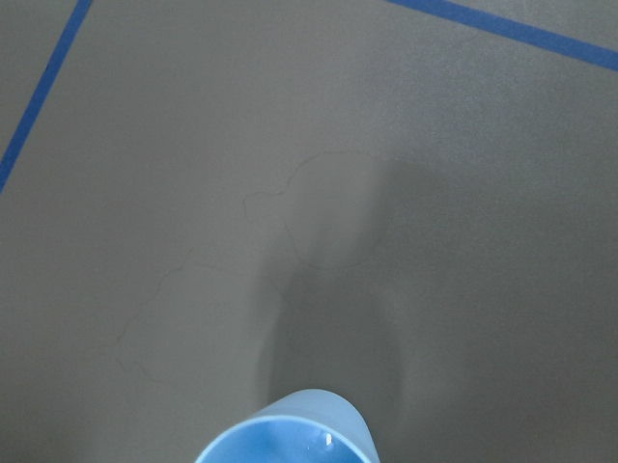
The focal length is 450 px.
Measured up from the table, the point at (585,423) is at zero centimetres.
